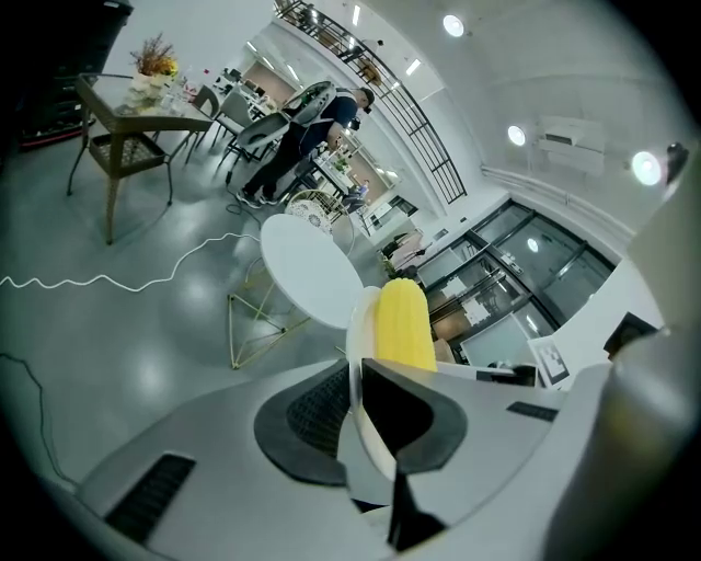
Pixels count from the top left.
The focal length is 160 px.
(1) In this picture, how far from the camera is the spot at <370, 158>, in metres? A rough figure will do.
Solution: 4.8
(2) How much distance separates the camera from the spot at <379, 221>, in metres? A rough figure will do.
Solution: 6.0
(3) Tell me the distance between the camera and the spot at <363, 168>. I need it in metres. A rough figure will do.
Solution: 5.0
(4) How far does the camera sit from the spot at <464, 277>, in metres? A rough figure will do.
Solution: 3.7
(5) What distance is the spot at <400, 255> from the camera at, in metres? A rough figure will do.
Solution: 4.7
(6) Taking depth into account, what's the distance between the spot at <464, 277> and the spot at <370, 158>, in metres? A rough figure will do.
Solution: 4.7
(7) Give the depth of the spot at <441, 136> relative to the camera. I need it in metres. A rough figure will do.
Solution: 3.5
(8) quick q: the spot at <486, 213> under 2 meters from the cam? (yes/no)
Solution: No.
